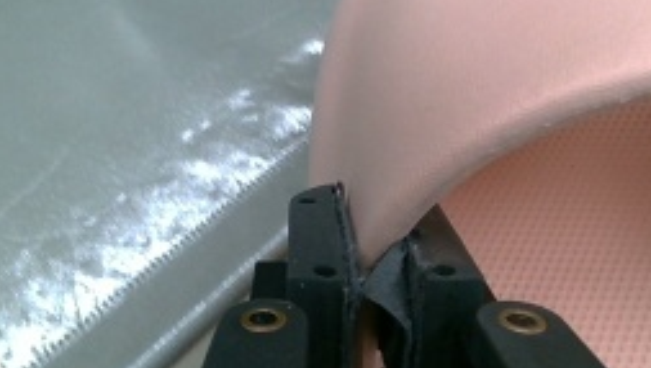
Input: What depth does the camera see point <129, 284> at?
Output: Around 16.8 cm
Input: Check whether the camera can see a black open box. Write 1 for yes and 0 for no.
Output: 0
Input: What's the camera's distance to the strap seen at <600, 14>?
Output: Around 8.1 cm
